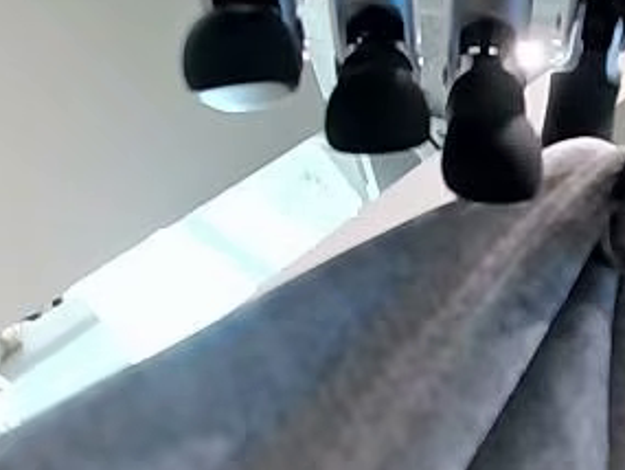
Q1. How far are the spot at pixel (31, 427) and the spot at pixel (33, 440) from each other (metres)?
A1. 0.002

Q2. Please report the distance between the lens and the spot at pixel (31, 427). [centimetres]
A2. 8.6

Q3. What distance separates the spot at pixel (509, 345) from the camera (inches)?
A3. 3.5

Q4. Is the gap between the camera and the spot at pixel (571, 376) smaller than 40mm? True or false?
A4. False.

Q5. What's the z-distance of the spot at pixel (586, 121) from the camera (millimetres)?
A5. 132

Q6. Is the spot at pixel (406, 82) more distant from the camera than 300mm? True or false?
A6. False.

